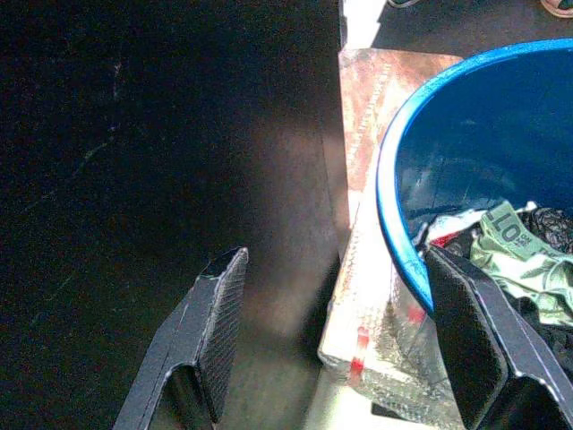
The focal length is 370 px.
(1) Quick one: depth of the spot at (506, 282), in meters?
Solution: about 0.370 meters
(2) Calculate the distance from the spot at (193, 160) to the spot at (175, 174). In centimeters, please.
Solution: about 1.6 centimeters
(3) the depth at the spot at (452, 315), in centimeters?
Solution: about 9.1 centimeters
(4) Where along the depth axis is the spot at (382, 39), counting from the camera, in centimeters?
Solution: about 113.0 centimeters
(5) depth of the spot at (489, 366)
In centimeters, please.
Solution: about 7.1 centimeters
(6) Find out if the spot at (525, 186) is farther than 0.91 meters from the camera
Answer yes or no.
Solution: no
